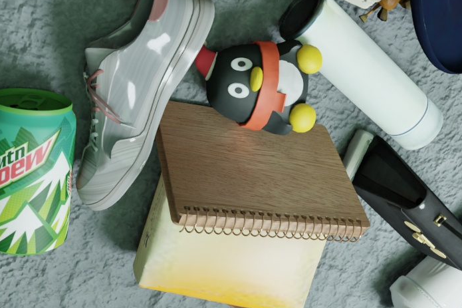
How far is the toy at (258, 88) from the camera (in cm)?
62.9
